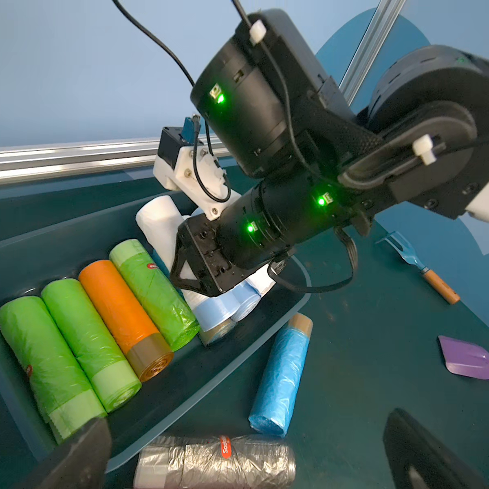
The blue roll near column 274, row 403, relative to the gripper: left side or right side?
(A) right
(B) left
A
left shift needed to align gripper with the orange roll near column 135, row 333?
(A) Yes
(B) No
A
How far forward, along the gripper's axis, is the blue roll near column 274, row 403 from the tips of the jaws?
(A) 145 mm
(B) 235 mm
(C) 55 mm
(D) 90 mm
A
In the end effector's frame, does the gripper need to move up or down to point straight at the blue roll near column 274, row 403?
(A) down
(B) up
A
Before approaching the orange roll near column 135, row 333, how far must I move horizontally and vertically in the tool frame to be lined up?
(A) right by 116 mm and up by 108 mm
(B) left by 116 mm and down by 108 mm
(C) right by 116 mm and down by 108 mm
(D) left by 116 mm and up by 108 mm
B
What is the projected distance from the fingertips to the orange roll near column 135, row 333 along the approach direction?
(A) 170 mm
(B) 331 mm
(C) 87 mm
A
